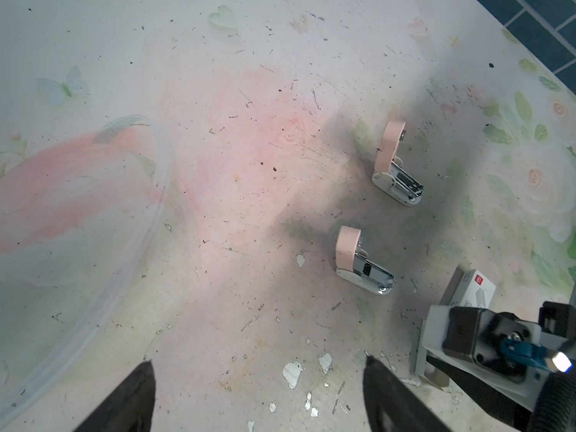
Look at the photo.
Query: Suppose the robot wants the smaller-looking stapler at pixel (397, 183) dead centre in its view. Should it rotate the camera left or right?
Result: right
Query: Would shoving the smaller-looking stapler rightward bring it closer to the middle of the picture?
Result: no
